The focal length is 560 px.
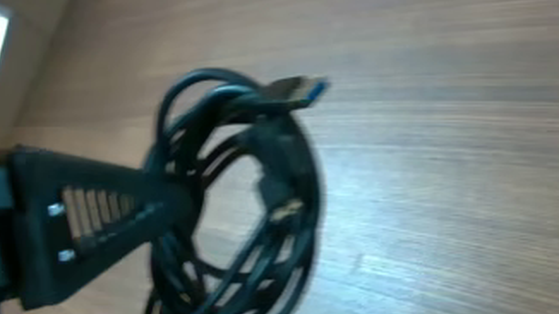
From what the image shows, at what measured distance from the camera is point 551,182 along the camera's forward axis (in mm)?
375

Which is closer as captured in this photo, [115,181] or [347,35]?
[115,181]

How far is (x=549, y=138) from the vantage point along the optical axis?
0.389 m

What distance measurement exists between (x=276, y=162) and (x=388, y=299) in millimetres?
241

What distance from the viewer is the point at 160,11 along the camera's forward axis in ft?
2.646

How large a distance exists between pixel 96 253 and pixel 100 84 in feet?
2.054

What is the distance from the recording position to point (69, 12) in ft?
3.273

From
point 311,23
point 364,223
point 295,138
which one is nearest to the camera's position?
point 295,138

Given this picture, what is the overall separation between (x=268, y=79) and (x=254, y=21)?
0.094m

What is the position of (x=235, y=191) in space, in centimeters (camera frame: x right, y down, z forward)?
(-4.3, 3.6, 56.8)

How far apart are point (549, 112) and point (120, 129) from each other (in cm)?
53.7

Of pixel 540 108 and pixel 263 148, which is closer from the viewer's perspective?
pixel 263 148

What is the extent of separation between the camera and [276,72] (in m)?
0.602

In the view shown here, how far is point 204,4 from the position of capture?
74.2 centimetres

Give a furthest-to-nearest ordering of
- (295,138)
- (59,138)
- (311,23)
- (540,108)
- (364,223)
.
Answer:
1. (59,138)
2. (311,23)
3. (364,223)
4. (540,108)
5. (295,138)

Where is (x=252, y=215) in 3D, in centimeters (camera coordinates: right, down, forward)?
(-2.5, 5.7, 53.9)

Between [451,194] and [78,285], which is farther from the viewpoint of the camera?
[451,194]

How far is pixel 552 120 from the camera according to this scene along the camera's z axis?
393mm

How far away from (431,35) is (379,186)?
0.144m

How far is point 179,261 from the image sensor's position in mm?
263

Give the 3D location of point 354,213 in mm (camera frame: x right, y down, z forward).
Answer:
(64, 48, 467)

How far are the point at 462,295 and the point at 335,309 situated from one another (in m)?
0.107

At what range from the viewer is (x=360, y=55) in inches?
21.15
